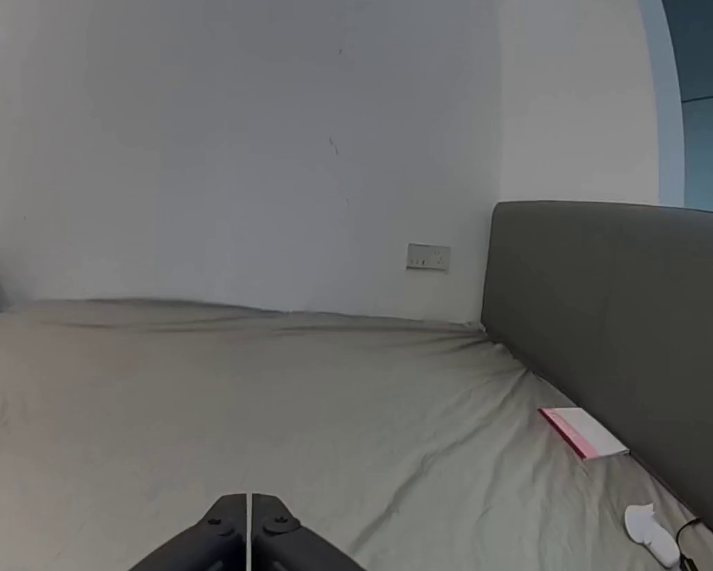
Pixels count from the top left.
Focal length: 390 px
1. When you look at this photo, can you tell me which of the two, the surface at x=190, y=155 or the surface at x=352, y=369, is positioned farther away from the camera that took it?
surface at x=190, y=155
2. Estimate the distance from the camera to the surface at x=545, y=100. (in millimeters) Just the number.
1186
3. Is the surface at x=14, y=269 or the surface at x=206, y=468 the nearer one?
surface at x=206, y=468
